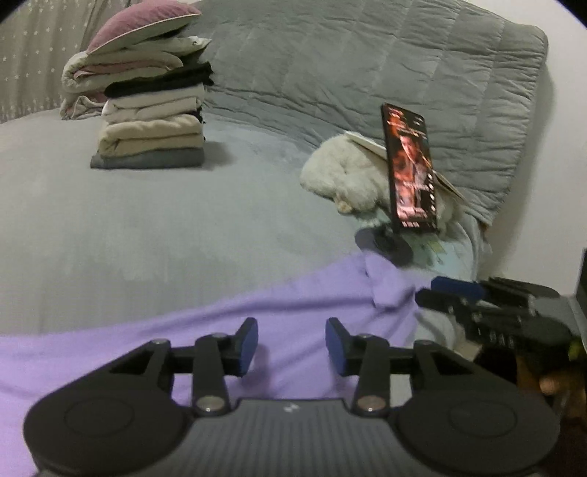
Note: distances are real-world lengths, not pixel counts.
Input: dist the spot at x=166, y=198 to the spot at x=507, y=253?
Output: 84.0 centimetres.
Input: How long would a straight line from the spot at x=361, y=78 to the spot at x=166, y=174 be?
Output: 53.4 centimetres.
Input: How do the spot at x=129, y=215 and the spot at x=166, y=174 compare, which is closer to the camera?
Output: The spot at x=129, y=215.
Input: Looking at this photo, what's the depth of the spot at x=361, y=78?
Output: 57.5 centimetres.
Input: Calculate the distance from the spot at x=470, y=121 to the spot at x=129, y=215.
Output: 65.2 centimetres.
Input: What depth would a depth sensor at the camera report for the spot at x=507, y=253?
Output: 61.1 centimetres.
